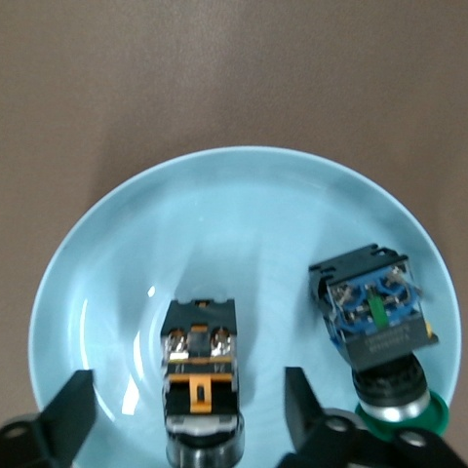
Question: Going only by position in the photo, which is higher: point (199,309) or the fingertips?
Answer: point (199,309)

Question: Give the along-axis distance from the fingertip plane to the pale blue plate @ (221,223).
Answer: about 0.011 m

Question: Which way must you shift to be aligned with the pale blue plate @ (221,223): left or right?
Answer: right

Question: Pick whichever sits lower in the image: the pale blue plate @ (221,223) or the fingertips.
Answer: the fingertips

